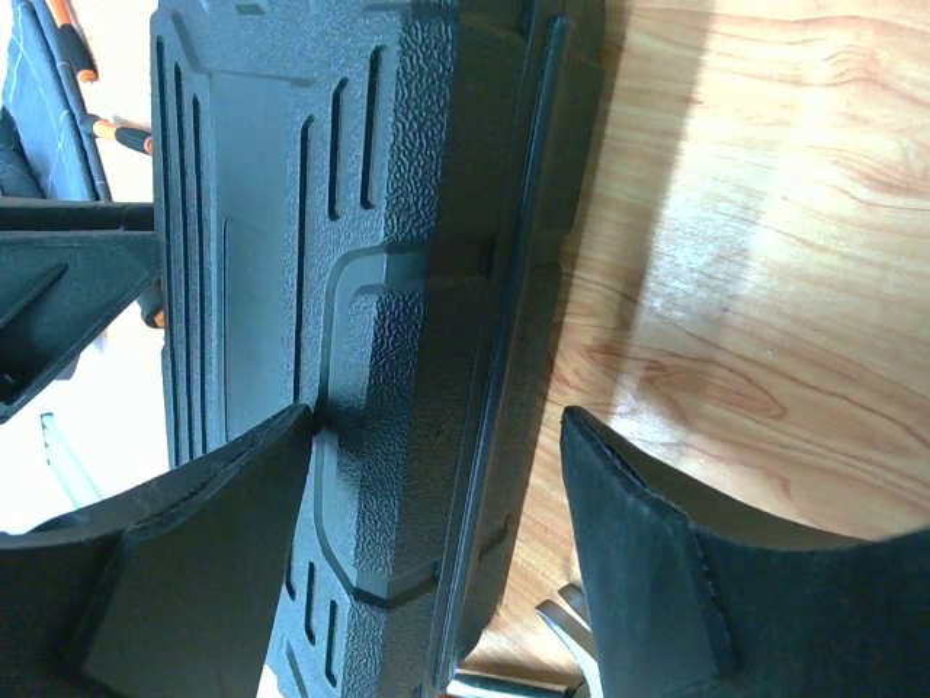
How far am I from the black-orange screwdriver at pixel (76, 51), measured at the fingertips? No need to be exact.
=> 0.43 m.
